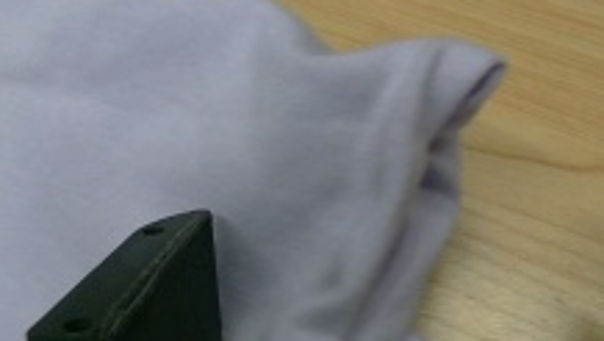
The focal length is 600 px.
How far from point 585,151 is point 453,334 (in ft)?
0.171

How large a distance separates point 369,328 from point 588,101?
8.2cm

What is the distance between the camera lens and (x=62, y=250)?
0.100 meters

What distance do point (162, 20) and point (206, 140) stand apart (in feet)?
0.091

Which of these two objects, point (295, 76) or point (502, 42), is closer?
point (295, 76)

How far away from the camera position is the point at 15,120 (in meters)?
0.111

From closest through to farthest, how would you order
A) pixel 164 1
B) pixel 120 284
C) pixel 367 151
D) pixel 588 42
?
pixel 120 284 → pixel 367 151 → pixel 164 1 → pixel 588 42

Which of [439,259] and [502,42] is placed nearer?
[439,259]

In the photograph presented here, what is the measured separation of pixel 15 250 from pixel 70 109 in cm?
2.6

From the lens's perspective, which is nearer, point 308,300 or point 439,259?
point 308,300

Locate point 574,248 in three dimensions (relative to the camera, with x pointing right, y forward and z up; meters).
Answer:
(0.055, 0.114, -0.015)

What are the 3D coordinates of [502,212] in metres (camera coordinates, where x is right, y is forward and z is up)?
(0.042, 0.120, -0.009)

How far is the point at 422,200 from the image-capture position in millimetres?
110

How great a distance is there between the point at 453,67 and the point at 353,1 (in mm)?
64

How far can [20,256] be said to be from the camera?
10.0cm

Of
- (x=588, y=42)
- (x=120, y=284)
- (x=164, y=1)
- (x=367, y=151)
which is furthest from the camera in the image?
(x=588, y=42)

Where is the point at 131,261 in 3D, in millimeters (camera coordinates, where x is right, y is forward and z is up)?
(-21, 78, -12)

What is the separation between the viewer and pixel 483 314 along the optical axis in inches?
4.29

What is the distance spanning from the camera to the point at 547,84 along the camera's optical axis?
0.137 metres

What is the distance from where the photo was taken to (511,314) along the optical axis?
10.8 centimetres

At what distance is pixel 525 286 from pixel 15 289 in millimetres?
88

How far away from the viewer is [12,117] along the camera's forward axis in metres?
0.112

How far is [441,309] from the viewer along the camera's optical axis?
0.111m
